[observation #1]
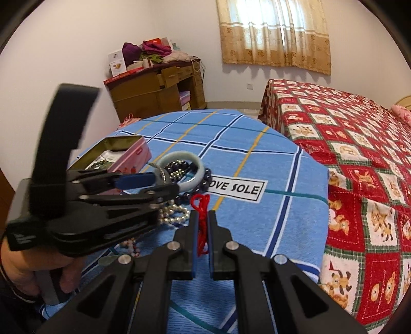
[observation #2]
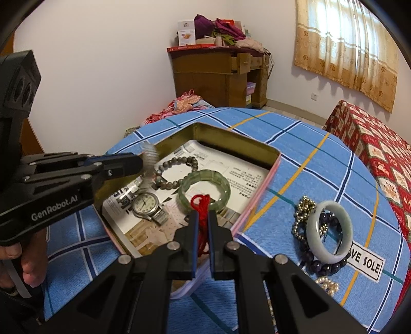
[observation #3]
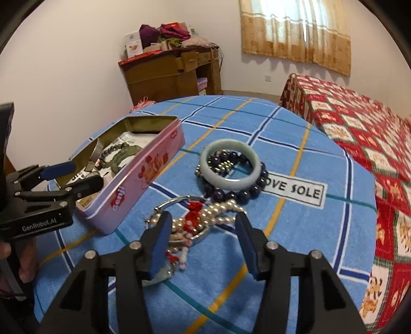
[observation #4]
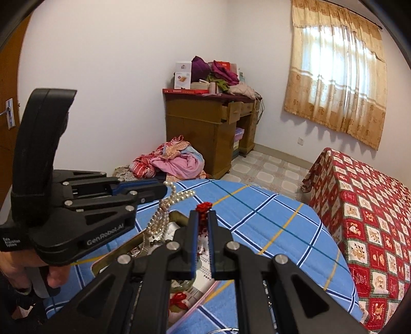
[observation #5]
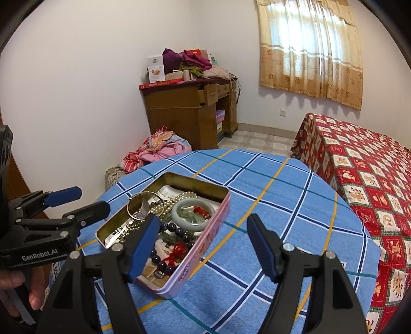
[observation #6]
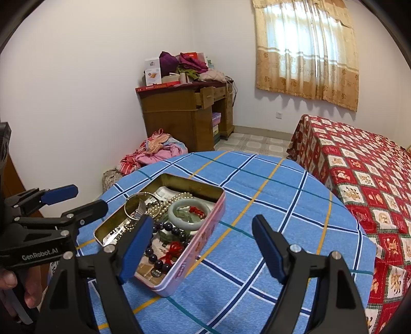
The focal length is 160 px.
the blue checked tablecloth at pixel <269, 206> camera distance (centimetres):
28
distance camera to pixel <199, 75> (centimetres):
135
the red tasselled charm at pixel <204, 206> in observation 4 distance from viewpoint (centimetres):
12
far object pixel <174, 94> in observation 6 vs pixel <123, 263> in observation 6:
pixel <174, 94> in observation 6
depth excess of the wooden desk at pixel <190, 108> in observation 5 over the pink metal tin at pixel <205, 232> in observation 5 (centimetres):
95
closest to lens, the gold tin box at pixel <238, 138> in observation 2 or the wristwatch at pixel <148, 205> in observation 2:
wristwatch
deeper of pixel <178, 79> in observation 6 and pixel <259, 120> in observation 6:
pixel <259, 120> in observation 6
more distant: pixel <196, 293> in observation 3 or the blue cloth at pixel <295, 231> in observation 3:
blue cloth at pixel <295, 231> in observation 3
